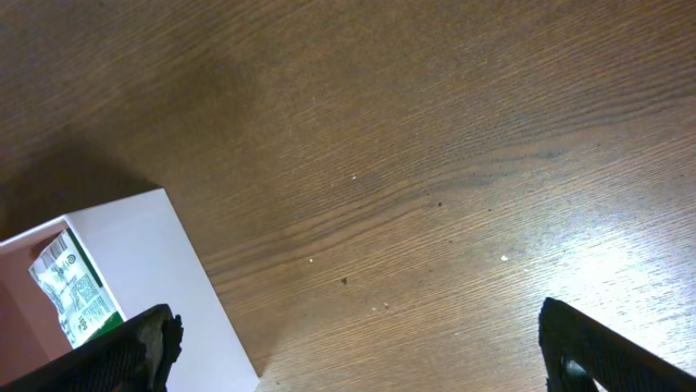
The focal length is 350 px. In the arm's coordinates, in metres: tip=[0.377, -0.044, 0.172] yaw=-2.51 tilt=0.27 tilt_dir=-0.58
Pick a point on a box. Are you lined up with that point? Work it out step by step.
Box: pixel (128, 233)
Where the gripper would land: (369, 199)
Gap right in the picture ≈ -0.159 m
Gap up in the picture ≈ -0.015 m
Picture right, in the arm's axes = (cos(yaw), sin(yaw)) = (cos(-2.51), sin(-2.51)) = (-0.807, -0.590)
Picture up, in the arm's axes = (-sin(yaw), cos(yaw)) = (0.590, -0.807)
Move = gap right × picture right + gap up × picture up = -0.159 × (-0.807, -0.590) + (-0.015) × (0.590, -0.807) = (0.119, 0.106) m
New position = tip + move = (0.377, -0.044) + (0.119, 0.106) = (0.496, 0.062) m
Length of the move = √(0.119² + 0.106²) = 0.159 m
Lined up (within 0.02 m)? 0.159 ≥ 0.02, so no
